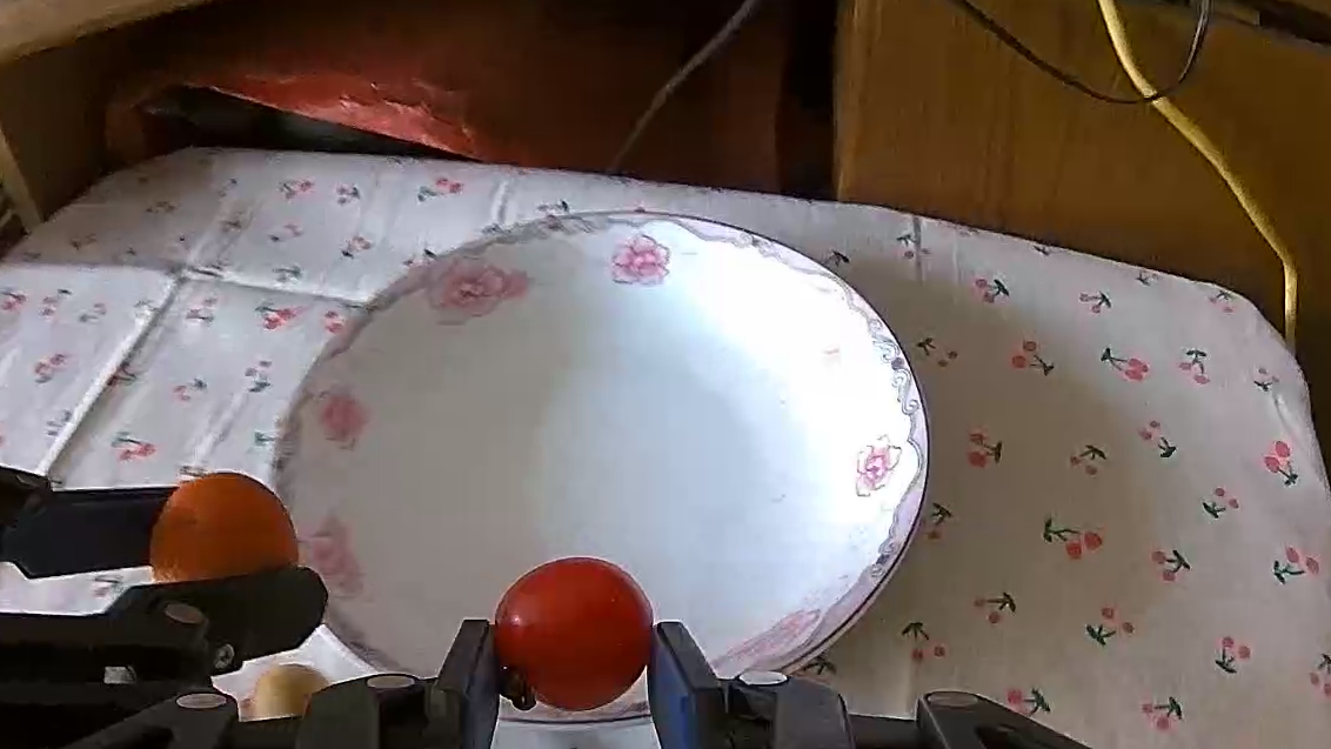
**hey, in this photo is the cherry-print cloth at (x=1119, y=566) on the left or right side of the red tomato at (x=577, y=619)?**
Right

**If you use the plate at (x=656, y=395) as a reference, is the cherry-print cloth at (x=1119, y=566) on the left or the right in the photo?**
Right

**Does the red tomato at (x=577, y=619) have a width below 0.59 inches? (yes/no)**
No

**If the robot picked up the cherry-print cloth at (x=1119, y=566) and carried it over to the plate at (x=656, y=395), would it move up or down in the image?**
Up

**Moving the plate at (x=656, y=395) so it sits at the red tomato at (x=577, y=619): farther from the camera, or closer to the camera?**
Closer

